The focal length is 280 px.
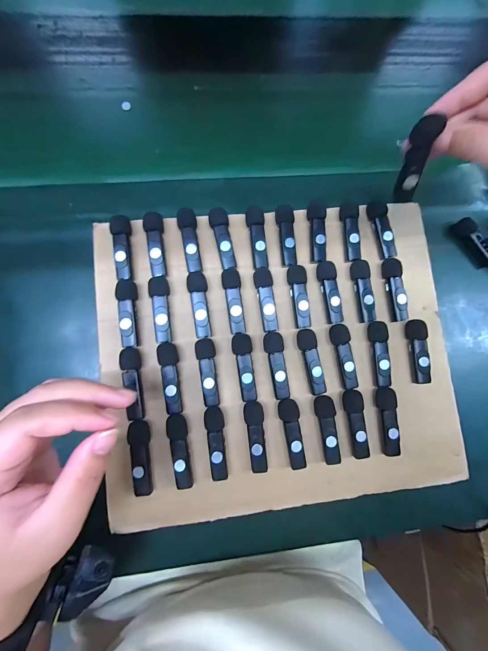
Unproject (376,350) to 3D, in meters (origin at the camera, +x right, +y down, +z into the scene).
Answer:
(0.133, 0.025, 0.286)

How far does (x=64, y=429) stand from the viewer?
5.76 inches

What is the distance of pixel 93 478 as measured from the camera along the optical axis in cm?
15.3

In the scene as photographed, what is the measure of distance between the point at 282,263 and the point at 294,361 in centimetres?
10.2

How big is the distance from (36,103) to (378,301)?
0.785 m

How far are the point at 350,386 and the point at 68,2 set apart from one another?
1.332 metres

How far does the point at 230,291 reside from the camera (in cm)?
28.0

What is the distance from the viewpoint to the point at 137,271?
0.286 m

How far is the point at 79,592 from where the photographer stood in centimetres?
20.9

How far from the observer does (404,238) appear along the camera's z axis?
325 millimetres

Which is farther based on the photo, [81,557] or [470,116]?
[81,557]

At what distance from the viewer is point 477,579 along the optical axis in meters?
0.394

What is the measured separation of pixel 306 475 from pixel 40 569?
0.687 feet

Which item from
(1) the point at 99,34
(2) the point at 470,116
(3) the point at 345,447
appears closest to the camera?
(2) the point at 470,116

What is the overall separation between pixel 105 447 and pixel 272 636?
172mm

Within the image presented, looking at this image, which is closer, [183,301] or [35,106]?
[183,301]

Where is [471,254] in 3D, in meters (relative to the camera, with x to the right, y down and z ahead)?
(0.273, -0.086, 0.341)

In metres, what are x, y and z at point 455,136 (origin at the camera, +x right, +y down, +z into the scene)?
(0.144, -0.128, 0.193)

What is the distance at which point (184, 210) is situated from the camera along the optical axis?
0.282 meters

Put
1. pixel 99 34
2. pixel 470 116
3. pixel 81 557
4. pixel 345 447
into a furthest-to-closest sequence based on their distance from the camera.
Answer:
pixel 99 34 → pixel 345 447 → pixel 81 557 → pixel 470 116

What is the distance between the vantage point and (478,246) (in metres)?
0.334

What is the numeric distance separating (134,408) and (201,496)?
10.4cm

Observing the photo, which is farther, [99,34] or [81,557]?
[99,34]
